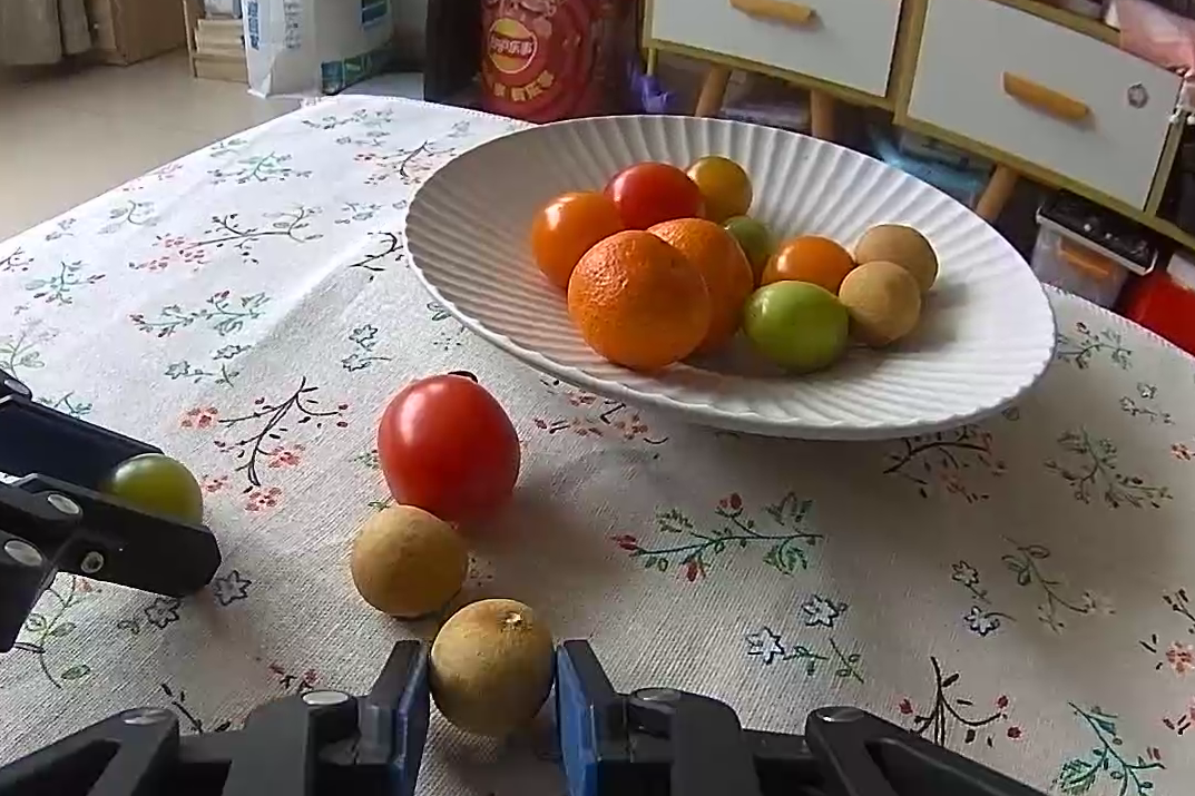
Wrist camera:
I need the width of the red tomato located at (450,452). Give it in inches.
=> Approx. 1.2 in
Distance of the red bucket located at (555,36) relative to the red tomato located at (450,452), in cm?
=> Approx. 123.5 cm
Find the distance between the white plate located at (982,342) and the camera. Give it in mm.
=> Approx. 212 mm
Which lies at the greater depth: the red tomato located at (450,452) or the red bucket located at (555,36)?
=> The red bucket
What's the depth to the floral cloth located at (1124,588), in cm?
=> Approx. 18.4 cm
